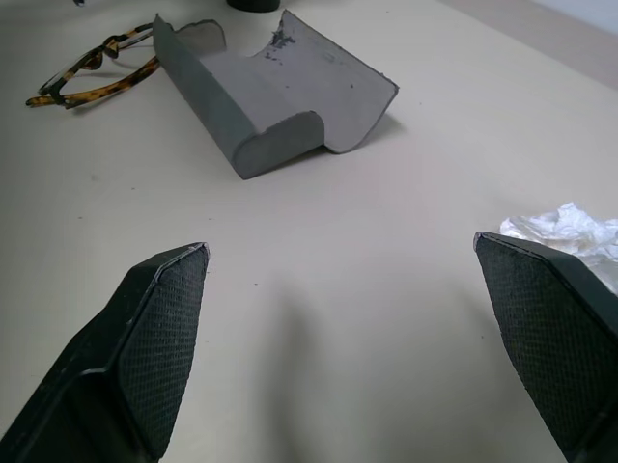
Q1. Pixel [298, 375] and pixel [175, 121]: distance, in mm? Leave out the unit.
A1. 180

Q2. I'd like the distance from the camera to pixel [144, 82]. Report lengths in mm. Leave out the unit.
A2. 271

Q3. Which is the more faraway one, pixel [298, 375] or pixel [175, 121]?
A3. pixel [175, 121]

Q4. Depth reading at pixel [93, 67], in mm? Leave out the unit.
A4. 263

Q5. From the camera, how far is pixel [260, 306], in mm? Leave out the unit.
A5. 159

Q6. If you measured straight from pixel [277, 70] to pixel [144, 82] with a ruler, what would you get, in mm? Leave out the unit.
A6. 99

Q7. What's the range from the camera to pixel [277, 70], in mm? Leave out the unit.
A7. 299

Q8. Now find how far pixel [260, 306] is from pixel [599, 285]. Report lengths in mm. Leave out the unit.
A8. 119

